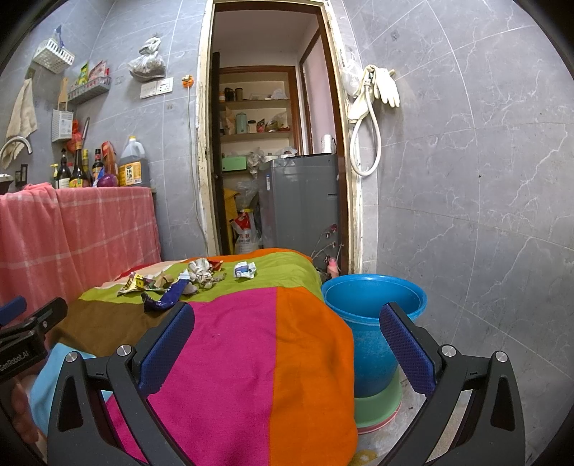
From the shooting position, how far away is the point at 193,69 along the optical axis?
741mm

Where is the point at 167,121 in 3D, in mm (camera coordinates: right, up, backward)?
(-522, 523, -779)

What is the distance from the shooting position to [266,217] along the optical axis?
5.201 feet

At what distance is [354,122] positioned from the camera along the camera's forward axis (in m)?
0.850

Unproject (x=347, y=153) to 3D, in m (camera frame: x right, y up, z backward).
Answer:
(0.311, 0.431, -1.016)

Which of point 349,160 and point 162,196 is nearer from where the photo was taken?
point 162,196

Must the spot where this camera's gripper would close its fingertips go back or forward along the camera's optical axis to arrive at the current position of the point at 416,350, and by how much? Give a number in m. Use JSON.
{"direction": "back", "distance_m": 0.062}

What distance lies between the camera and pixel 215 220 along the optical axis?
98.3 centimetres

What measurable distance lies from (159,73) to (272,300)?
1.088 meters

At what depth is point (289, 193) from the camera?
1.340 metres

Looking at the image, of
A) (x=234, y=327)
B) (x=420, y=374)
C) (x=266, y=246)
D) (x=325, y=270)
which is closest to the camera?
(x=420, y=374)

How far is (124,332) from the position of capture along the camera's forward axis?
9.20 inches

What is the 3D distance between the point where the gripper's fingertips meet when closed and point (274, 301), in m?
0.182

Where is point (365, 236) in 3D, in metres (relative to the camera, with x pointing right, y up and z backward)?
(0.411, 0.016, -1.084)

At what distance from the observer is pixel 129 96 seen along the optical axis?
690 millimetres

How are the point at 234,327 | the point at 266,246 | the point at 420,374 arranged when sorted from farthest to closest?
the point at 266,246
the point at 234,327
the point at 420,374

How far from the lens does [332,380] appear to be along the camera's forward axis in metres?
0.196

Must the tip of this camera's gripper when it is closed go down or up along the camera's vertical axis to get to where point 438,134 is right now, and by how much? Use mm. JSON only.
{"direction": "up", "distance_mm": 403}

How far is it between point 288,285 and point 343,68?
108.6 cm

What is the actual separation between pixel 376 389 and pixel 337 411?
0.409m

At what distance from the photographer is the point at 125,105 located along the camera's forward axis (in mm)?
699

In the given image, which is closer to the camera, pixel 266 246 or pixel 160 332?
pixel 160 332

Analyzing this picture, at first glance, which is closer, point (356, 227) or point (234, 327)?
point (234, 327)

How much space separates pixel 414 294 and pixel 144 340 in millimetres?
569

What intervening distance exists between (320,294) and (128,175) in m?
0.865

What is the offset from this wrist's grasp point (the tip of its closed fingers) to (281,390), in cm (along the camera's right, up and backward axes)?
(-0.5, -11.0, -4.9)

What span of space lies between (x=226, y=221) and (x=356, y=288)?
4.551ft
